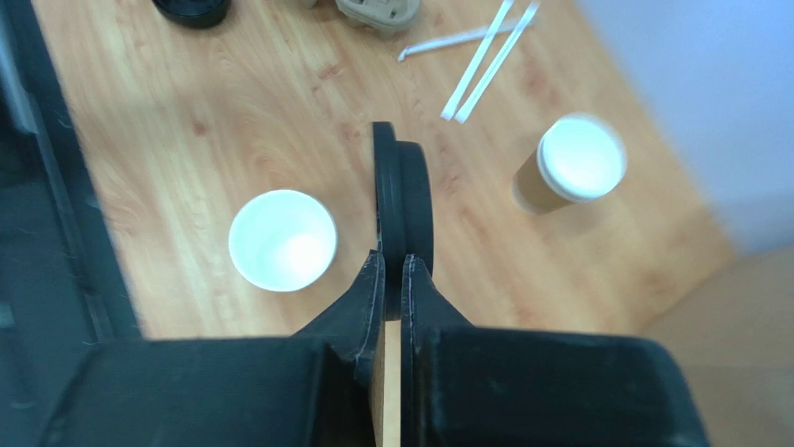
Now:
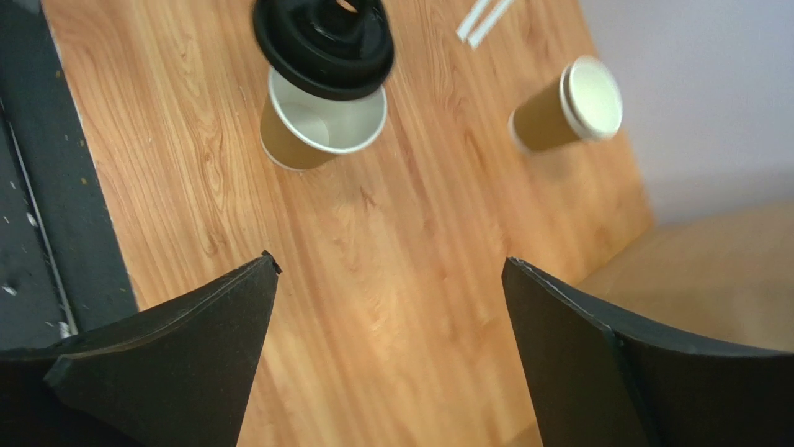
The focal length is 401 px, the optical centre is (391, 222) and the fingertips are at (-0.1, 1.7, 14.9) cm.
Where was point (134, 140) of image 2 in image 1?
[165, 291]
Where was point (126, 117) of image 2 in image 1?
[157, 275]
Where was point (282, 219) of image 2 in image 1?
[283, 331]
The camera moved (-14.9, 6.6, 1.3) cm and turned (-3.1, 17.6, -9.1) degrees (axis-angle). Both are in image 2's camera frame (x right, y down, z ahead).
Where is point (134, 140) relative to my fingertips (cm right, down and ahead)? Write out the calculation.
Same point in image 1: (165, 291)
Lens distortion: small
Without the rotation = (165, 291) rotated by (3.1, -17.6, 9.1) degrees = (-46, 227)
Parallax in x = -46 − 134 = -180 px
Pixels from centre = -46 − 391 = -437 px
Depth = (focal length × move right − pixels from centre × move ahead) ÷ parallax = (401 × (-14.9) − (-437) × 1.3) ÷ (-180) = (-5974.9 − (-568.1)) ÷ (-180) = -5406.8 ÷ (-180) = 30.0 cm
Right of the camera ≈ -19.5 cm
Down from the camera ≈ -6.2 cm
Offset = (right, down, depth) − fingertips = (-19.5, -6.2, 30.0) − (-0.1, 1.7, 14.9) = (-19.4, -7.9, 15.1) cm
Would closing now pinch that exact spot? no
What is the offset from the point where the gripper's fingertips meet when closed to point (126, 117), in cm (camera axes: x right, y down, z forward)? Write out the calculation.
Same point in image 1: (157, 275)
Lens distortion: small
Without the rotation = (157, 275) rotated by (3.1, -17.6, 9.1) degrees = (-56, 205)
Parallax in x = -56 − 126 = -182 px
Pixels from centre = -56 − 391 = -447 px
Depth = (focal length × move right − pixels from centre × move ahead) ÷ parallax = (401 × (-14.9) − (-447) × 1.3) ÷ (-182) = (-5974.9 − (-581.1)) ÷ (-182) = -5393.8 ÷ (-182) = 29.6 cm
Right of the camera ≈ -19.9 cm
Down from the camera ≈ -7.8 cm
Offset = (right, down, depth) − fingertips = (-19.9, -7.8, 29.6) − (-0.1, 1.7, 14.9) = (-19.8, -9.5, 14.7) cm
Would closing now pinch that exact spot? no
